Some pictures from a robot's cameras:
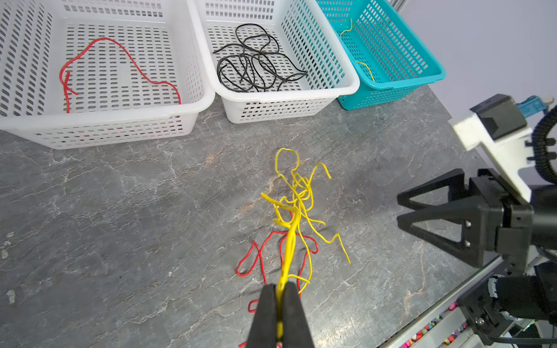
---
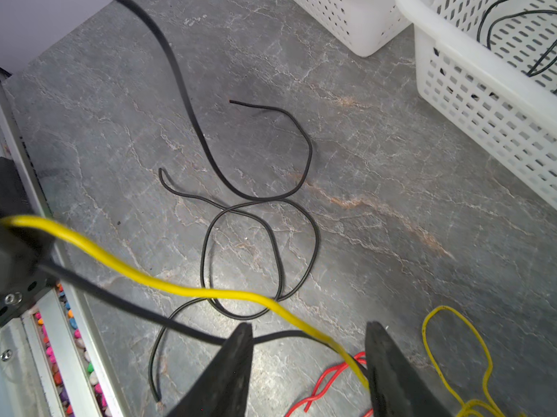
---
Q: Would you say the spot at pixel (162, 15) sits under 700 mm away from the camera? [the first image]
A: yes
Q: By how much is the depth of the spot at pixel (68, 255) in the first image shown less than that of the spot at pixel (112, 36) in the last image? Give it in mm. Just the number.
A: 141
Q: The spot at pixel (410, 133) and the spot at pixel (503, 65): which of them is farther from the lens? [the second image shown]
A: spot at pixel (410, 133)
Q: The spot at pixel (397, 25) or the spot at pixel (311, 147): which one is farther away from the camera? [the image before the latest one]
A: spot at pixel (397, 25)
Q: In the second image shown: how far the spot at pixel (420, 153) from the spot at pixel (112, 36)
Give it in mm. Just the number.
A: 476
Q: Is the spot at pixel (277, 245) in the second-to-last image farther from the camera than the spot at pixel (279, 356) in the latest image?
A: yes
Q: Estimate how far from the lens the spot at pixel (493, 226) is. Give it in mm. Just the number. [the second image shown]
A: 197
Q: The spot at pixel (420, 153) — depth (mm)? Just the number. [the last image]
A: 229
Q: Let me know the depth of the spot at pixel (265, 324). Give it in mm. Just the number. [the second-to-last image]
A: 69
